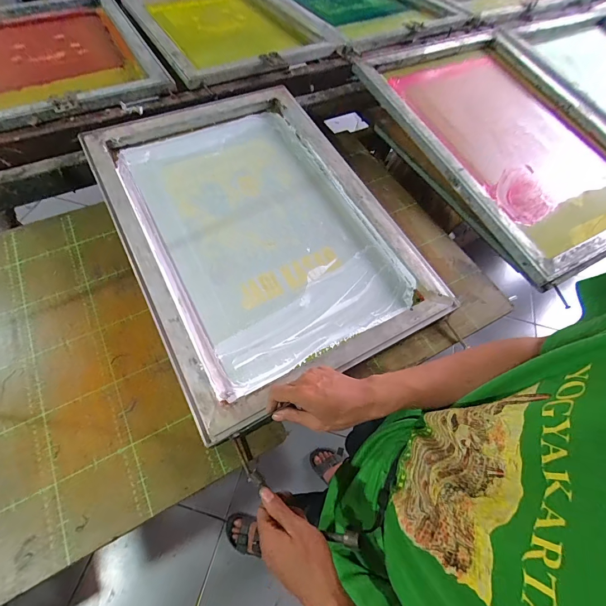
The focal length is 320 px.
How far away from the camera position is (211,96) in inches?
35.20

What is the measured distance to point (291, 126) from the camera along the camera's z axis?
2.633 ft

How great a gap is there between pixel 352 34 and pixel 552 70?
2.792 ft

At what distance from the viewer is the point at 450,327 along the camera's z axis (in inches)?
23.11

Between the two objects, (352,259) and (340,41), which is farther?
(340,41)

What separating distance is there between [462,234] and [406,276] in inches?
49.16

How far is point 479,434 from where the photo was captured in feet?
0.964

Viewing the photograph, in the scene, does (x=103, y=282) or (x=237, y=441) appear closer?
(x=237, y=441)

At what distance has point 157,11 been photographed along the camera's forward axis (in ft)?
4.414

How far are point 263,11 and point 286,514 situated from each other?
175.7 centimetres

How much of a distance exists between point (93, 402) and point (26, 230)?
0.424 meters

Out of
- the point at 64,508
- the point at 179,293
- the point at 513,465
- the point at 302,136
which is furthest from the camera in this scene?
the point at 302,136

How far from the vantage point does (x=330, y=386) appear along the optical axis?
1.399 feet

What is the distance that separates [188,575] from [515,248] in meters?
1.481

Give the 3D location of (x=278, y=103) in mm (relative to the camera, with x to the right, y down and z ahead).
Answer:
(-62, -512, 830)

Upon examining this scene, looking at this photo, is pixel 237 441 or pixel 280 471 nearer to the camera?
pixel 237 441

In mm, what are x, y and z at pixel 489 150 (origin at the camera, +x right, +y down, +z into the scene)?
(513, -418, 889)

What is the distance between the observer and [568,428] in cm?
20.8

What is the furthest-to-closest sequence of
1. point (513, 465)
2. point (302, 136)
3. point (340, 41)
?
point (340, 41) → point (302, 136) → point (513, 465)

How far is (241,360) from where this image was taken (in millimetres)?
534

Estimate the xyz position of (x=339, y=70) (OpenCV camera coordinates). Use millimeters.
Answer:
(108, -688, 954)

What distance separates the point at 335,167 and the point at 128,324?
54.0cm

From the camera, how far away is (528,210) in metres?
0.740
